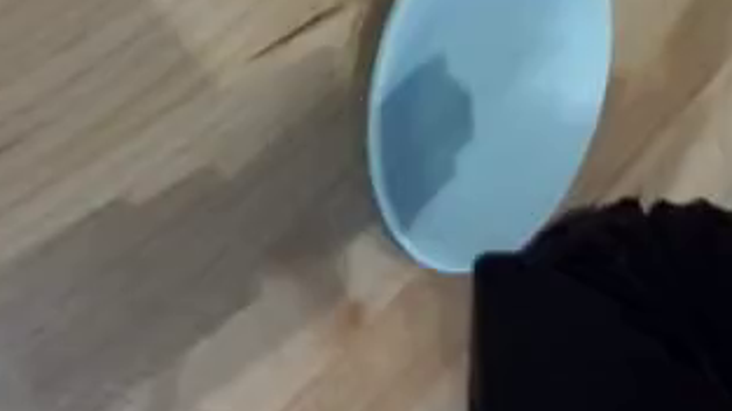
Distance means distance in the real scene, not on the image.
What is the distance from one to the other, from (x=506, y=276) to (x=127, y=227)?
7.7 cm

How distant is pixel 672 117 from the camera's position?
355mm

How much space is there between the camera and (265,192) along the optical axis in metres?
0.202

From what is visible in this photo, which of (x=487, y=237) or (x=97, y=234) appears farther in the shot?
(x=487, y=237)

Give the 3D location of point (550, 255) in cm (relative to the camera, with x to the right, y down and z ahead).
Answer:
(3.6, 1.0, 16.5)

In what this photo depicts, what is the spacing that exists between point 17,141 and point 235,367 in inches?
3.17

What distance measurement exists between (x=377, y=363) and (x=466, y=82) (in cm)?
8.6

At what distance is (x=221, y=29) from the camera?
0.180 metres

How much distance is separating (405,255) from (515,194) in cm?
4.5

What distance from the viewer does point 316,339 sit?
0.230m

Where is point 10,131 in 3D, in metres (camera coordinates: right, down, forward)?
(-0.062, -0.013, 0.156)

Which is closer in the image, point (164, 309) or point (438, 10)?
point (164, 309)

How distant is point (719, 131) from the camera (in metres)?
0.401

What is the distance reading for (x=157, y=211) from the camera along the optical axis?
18.2 cm

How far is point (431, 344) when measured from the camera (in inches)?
10.68

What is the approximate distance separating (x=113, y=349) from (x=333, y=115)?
0.238 feet

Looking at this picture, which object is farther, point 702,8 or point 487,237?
point 702,8

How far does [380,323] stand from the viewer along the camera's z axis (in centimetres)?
24.9

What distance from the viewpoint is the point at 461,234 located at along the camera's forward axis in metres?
0.253

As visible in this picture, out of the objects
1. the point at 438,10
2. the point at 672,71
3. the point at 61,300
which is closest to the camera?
the point at 61,300

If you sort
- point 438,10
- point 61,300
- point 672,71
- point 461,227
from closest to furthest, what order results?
point 61,300, point 438,10, point 461,227, point 672,71

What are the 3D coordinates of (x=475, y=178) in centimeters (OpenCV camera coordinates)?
(3.3, -0.8, 25.1)
